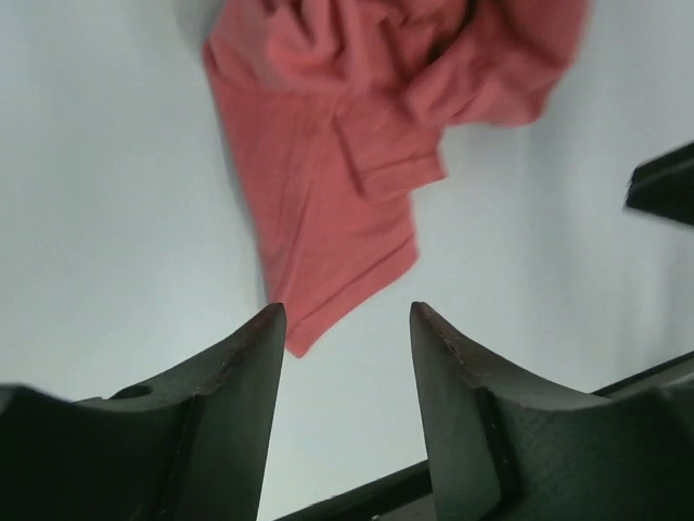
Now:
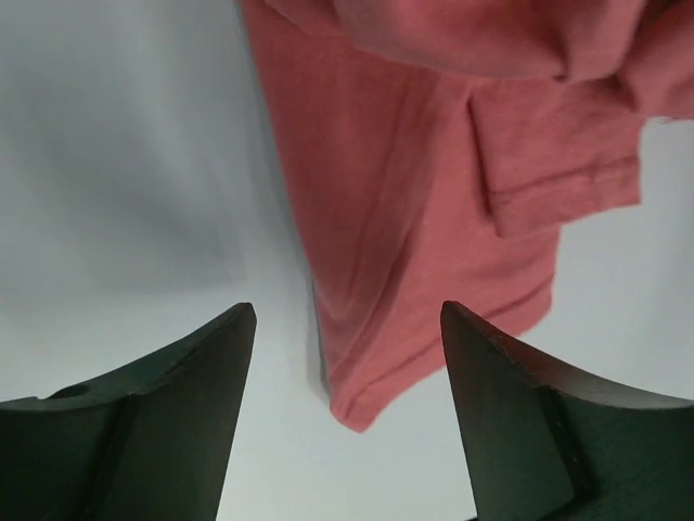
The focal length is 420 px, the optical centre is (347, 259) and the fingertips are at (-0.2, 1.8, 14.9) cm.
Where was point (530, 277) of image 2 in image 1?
[397, 235]
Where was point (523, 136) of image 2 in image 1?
[368, 140]
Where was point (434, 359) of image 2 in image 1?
[348, 301]
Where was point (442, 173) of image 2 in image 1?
[326, 163]
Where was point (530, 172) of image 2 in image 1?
[377, 159]
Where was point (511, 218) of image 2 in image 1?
[371, 187]
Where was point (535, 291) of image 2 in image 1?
[402, 245]
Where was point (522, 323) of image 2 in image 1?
[399, 269]
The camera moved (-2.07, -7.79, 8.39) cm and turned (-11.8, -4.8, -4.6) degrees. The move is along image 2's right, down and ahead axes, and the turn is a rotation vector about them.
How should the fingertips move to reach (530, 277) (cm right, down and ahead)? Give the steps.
Match in image 1: (397, 235)
Lens distortion: small
Without the rotation = (397, 235) rotated by (11.8, 4.8, 4.6) degrees = (441, 151)
Parallax in y = 151 − 277 = -126 px
Pixels from centre = 151 − 259 = -108 px
Depth = (focal length × move down − pixels from centre × move ahead) ÷ parallax = (420 × (-7.79) − (-108) × 8.39) ÷ (-126) = (-3271.8 − (-906.12)) ÷ (-126) = -2365.68 ÷ (-126) = 18.8 cm
Right of the camera ≈ 8.3 cm
Down from the camera ≈ 0.8 cm
Offset = (right, down, depth) − fingertips = (8.3, 0.8, 18.8) − (-0.2, 1.8, 14.9) = (8.5, -1.0, 3.9) cm
Between the fingers? no
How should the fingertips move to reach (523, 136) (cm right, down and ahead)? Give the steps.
Match in image 1: (368, 140)
Lens distortion: small
Without the rotation = (368, 140) rotated by (11.8, 4.8, 4.6) degrees = (421, 42)
Parallax in x = 421 − 523 = -102 px
Pixels from centre = 421 − 347 = 74 px
Depth = (focal length × move right − pixels from centre × move ahead) ÷ parallax = (420 × (-2.07) − 74 × 8.39) ÷ (-102) = (-869.4 − 620.86) ÷ (-102) = -1490.26 ÷ (-102) = 14.6 cm
Right of the camera = (x − centre x) × depth ÷ focal length = (523 − 347) × 14.6 ÷ 420 = 6.1 cm
Down from the camera = (y − centre y) × depth ÷ focal length = (136 − 259) × 14.6 ÷ 420 = -4.3 cm
Offset = (right, down, depth) − fingertips = (6.1, -4.3, 14.6) − (-0.2, 1.8, 14.9) = (6.3, -6.1, -0.3) cm
Between the fingers? no
